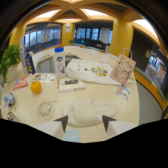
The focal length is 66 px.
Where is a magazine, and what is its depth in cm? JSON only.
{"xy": [70, 85], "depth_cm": 37.9}
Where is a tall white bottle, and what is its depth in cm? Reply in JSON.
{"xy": [60, 63], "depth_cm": 36.2}
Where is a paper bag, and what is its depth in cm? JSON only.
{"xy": [122, 69], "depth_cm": 41.7}
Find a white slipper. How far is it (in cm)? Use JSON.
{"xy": [85, 111], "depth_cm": 23.1}
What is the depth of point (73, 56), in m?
0.893
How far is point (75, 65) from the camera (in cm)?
55.3
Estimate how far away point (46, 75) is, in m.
0.440
